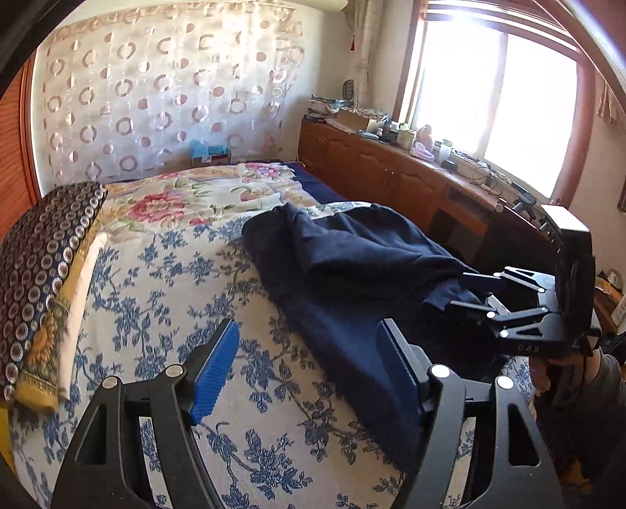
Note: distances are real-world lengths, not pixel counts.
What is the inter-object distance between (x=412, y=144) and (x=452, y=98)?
1.827ft

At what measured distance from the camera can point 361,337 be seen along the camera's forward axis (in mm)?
213

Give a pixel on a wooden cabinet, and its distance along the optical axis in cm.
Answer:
[391,176], 140.5 cm

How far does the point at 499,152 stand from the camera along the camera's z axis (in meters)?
1.11

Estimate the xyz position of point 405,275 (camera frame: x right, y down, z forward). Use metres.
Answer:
(0.111, 0.014, 0.256)

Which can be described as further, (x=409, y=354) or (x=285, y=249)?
(x=285, y=249)

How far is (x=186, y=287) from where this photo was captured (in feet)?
0.79

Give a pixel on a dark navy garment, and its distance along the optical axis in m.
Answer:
[352,274], 0.252 m

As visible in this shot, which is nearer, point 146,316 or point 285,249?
point 146,316

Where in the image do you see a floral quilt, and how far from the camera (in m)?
[204,192], 0.990 m

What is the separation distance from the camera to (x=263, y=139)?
1.90 metres

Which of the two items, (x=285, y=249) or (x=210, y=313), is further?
(x=285, y=249)

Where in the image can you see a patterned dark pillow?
(43,270)

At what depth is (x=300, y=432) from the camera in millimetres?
149

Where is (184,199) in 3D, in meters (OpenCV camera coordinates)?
(-0.529, -0.277, 0.928)

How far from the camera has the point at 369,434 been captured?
0.506 ft

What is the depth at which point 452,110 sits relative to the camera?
127.0 centimetres

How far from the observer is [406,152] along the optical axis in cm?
138.1

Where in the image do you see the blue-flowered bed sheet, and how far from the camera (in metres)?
[164, 305], 0.217 metres

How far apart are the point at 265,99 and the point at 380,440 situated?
216.9cm

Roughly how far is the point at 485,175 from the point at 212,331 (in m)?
1.65

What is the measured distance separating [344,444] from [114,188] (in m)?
1.40
